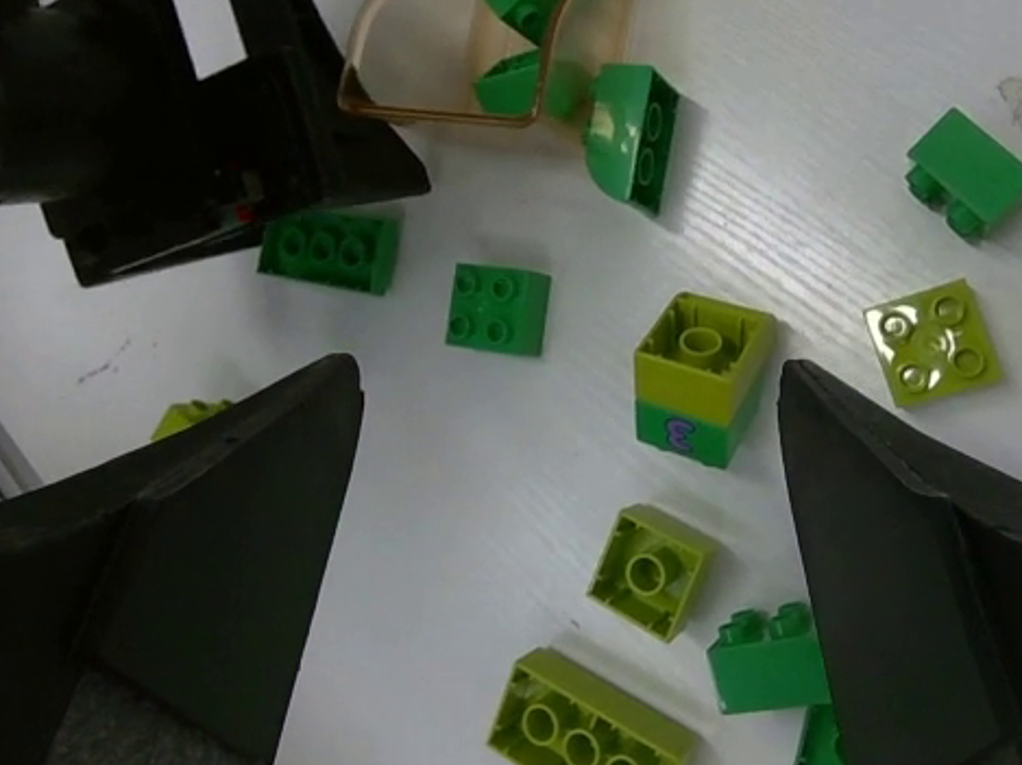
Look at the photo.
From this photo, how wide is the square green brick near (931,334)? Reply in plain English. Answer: Probably around 1.2 inches.
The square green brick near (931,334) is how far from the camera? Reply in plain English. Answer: It's about 10.0 inches away.
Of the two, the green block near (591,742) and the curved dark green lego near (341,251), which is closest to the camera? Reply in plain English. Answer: The green block is in front.
